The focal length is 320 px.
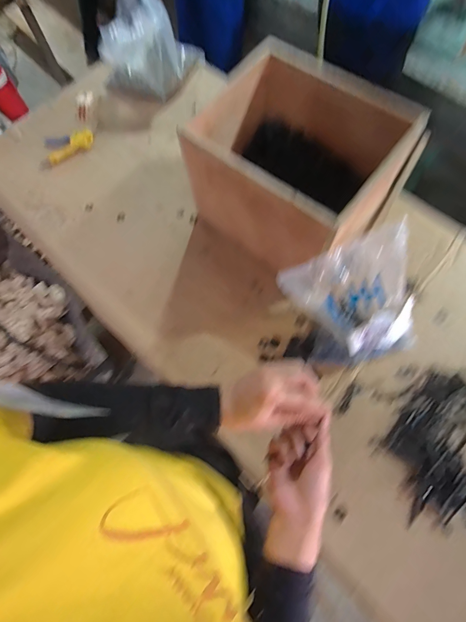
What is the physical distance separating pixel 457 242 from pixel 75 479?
80.9 cm

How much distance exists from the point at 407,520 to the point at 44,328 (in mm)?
1427

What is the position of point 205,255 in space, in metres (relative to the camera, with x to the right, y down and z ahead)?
(-0.061, -0.123, 0.721)

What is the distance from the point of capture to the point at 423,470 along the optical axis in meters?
0.55

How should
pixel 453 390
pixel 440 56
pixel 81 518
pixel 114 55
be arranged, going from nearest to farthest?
pixel 81 518, pixel 453 390, pixel 114 55, pixel 440 56

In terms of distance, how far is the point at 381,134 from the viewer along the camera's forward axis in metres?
0.58

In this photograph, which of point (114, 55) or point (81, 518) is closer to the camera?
point (81, 518)

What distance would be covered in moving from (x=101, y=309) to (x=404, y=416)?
632mm

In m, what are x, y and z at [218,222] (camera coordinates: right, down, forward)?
(-0.033, -0.199, 0.723)

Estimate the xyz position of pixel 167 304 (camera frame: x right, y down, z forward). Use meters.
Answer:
(-0.140, -0.014, 0.688)

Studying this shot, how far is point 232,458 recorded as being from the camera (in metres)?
0.48

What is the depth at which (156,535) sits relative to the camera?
8.67 inches

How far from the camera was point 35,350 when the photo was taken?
4.505 feet

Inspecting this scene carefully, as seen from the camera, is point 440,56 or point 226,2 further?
point 226,2

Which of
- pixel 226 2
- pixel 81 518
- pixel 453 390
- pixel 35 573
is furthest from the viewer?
pixel 226 2

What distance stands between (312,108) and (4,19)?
244.0 cm

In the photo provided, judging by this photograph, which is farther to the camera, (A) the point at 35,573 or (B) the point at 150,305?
(B) the point at 150,305

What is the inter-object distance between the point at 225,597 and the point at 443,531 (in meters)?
0.48

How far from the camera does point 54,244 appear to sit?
757mm

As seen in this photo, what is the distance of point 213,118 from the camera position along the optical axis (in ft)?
1.88

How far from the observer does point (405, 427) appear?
1.886ft

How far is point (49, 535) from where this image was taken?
17.2 cm

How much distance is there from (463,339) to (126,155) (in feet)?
2.88
